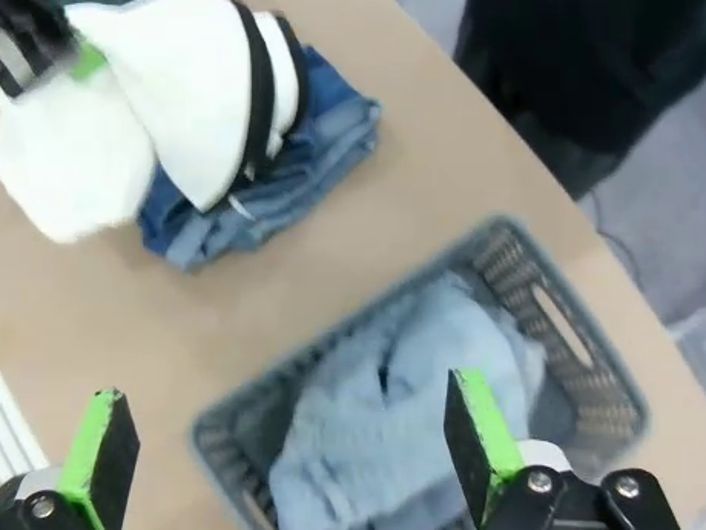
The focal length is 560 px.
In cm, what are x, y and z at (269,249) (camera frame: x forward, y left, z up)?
(53.8, 8.1, 1.5)

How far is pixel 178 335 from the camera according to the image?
51.5 centimetres

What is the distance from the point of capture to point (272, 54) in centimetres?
35.9

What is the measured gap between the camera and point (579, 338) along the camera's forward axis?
0.433m

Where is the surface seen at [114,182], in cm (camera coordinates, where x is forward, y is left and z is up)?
(33.2, 15.2, 5.3)

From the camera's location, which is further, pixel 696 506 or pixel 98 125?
pixel 696 506

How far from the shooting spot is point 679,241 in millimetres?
1503

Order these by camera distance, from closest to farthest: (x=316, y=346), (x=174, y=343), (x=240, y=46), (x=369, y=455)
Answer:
(x=240, y=46) < (x=369, y=455) < (x=316, y=346) < (x=174, y=343)

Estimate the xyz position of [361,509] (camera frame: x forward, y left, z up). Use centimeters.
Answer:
(40.0, -0.8, -18.6)

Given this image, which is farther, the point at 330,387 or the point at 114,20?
the point at 330,387

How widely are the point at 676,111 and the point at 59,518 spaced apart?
198.1 centimetres

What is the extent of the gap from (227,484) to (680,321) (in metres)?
1.381

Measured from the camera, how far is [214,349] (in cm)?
51.4

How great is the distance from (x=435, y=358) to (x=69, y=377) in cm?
35.8

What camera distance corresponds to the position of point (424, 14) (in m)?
1.618

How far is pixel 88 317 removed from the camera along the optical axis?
514 mm

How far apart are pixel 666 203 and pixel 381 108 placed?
1.363 meters

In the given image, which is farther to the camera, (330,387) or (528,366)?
(528,366)

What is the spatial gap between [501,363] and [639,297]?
23.4 cm

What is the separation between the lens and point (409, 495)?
0.417 meters

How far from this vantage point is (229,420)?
1.486 ft

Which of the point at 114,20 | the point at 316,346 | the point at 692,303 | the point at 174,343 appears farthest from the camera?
the point at 692,303

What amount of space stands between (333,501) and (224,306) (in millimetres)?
218
